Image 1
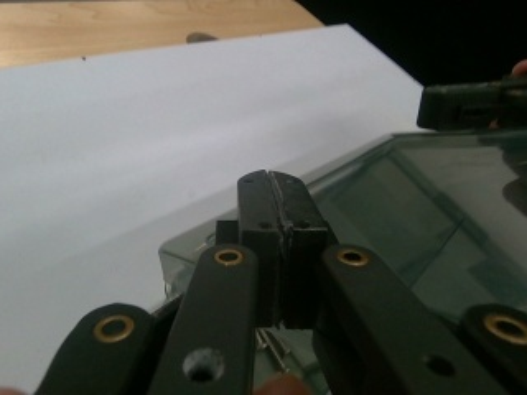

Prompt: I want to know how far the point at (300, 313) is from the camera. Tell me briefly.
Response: About 8.7cm.

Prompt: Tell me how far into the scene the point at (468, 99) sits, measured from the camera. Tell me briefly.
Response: It's roughly 21.5cm from the lens.

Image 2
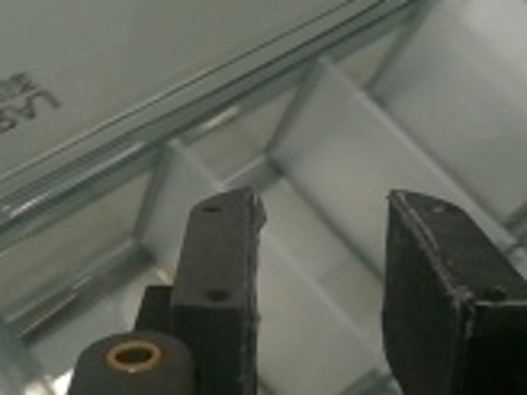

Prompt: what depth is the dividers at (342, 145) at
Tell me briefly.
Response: Somewhere near 17.9cm.

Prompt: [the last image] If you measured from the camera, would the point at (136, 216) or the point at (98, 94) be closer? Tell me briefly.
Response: The point at (136, 216), I think.

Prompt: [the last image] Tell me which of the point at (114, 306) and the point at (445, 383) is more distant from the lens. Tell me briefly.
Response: That would be the point at (114, 306).

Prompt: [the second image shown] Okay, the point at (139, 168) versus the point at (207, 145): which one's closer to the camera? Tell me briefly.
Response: The point at (139, 168) is nearer the lens.

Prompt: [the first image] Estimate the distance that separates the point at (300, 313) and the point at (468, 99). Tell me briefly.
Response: About 18.7cm, straight-line.

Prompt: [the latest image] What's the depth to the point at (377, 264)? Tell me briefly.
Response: Roughly 19.1cm.

